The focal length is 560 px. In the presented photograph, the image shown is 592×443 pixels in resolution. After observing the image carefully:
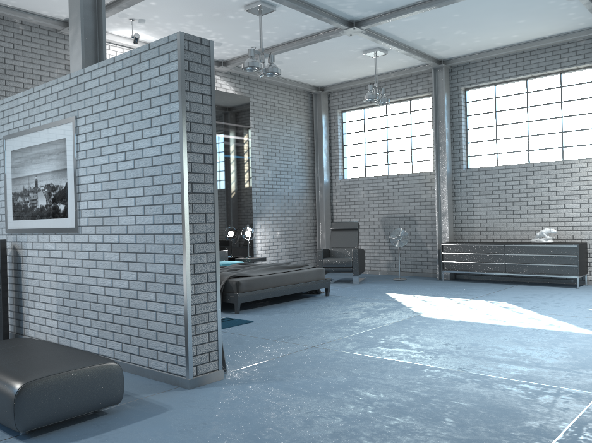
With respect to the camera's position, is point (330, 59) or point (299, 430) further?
point (330, 59)

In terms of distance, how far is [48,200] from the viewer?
17.0ft

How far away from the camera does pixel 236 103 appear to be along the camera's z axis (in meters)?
10.3

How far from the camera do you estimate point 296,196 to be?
11738mm

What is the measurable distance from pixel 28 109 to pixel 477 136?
25.0ft

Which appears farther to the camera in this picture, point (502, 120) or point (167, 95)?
point (502, 120)

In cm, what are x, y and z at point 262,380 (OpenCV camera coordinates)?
(-24, 116, 407)

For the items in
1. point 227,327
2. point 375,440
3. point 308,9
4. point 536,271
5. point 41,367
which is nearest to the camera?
point 375,440

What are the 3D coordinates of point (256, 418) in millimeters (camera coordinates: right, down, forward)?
(-230, 1161, 3296)

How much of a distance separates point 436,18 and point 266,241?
16.9ft

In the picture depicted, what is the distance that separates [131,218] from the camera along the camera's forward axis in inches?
171

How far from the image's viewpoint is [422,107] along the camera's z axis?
11.0 m

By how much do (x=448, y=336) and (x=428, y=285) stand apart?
4056mm

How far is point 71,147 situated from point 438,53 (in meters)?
6.97

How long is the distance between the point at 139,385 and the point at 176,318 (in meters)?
0.56

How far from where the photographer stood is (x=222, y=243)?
9.95 m

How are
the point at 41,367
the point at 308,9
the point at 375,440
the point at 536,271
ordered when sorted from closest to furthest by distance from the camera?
the point at 375,440
the point at 41,367
the point at 308,9
the point at 536,271

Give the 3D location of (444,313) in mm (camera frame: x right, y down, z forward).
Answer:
(1760, 1097, 6645)

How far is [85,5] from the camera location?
4969mm

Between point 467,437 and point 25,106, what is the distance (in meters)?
4.93

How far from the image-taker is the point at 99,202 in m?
4.64

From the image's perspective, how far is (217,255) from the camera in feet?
13.5

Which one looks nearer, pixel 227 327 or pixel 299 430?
pixel 299 430
